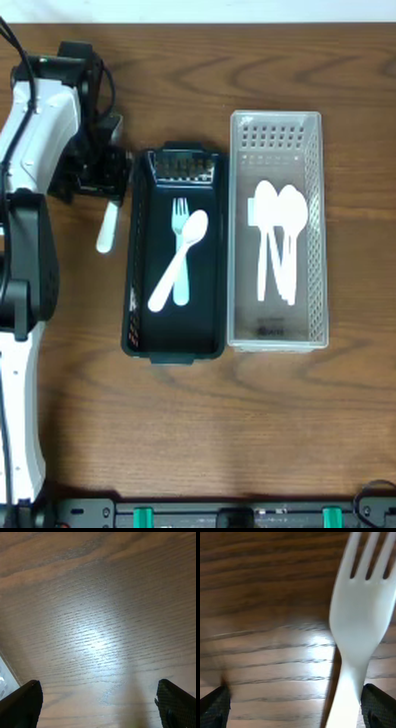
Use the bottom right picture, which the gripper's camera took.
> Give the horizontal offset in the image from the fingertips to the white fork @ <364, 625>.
Right: 3.0 cm
